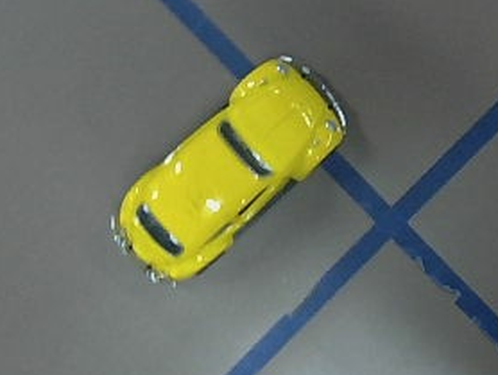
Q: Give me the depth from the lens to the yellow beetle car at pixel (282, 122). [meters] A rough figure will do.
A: About 0.33 meters.
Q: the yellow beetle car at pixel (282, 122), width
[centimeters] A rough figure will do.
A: About 4 centimeters.
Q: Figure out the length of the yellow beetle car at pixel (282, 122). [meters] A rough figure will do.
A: About 0.11 meters.
